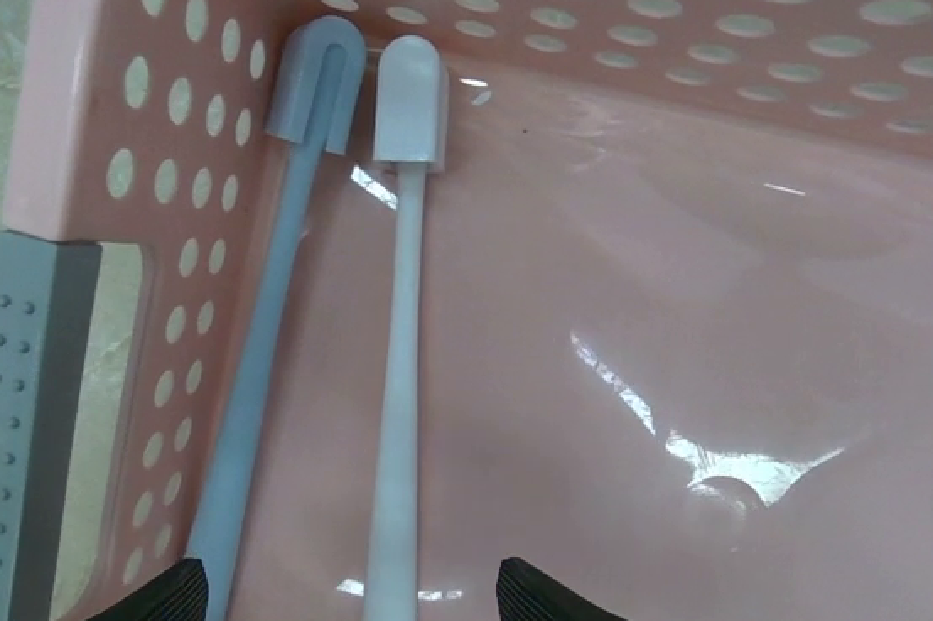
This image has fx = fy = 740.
How far must the end effector move forward until its tips are level with the white toothbrush located at 412,81? Answer in centimetres. -> Approx. 7.3 cm
Looking at the image, is the pink basket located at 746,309 situated on the gripper's left or right? -> Right
Is the pink basket beyond where the jaws end up after a 3 cm advance along their pointing direction? -> Yes
Quick one: lateral offset from the jaws to the white toothbrush located at 412,81? Answer in centimetres. -> 1.4 cm right
